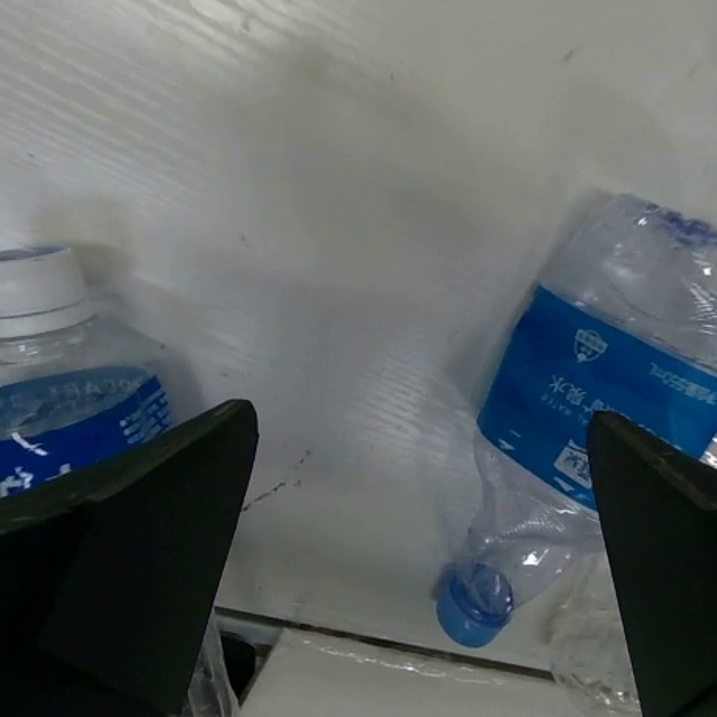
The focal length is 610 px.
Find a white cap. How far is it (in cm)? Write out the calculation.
Position in the image: (24, 293)
Opposite edges: (14, 249), (34, 335)
Span in pixels = sqrt((34 - 14)^2 + (335 - 249)^2) = 88 px
Actual span: about 2.5 cm
Depth = focal length * actual span / span in pixels = 610 * 2.5 / 88 = 17.3 cm
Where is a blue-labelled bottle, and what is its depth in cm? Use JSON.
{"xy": [64, 394], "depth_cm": 17.2}
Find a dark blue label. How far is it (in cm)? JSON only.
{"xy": [570, 367], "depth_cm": 22.0}
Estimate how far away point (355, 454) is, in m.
0.26
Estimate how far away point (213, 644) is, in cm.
27.3
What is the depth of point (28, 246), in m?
0.20
